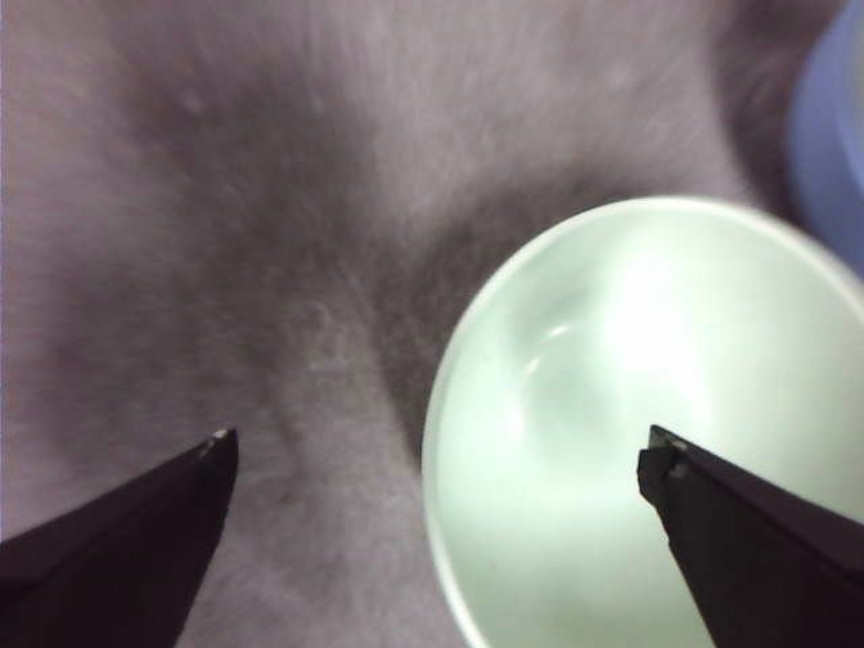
1. What's the move from fingertips to the blue bowl seen at 826,124, per gripper axis?
Right: 0.122 m, up: 0.063 m, forward: 0.089 m
2. Find: distance between gripper tips and the pale green bowl seen at 691,316.
0.105 m
